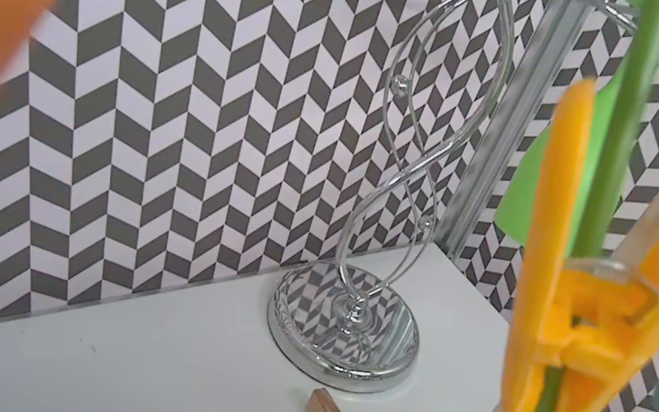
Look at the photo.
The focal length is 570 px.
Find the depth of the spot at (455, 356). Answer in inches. 22
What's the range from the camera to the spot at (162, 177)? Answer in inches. 18
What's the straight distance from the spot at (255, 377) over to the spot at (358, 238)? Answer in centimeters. 23
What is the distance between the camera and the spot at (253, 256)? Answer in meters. 0.56
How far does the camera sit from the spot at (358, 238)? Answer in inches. 25
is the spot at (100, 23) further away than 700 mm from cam no
